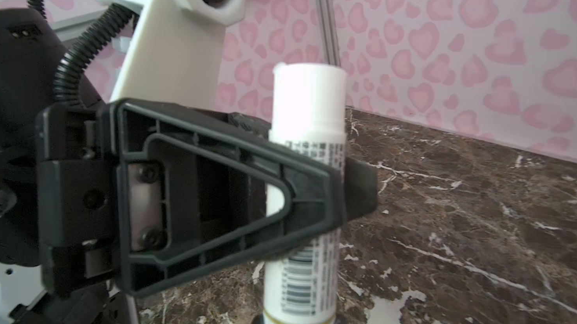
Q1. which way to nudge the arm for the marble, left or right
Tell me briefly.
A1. My answer: right.

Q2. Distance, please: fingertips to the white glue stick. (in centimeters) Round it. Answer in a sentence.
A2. The gap is 2 cm.

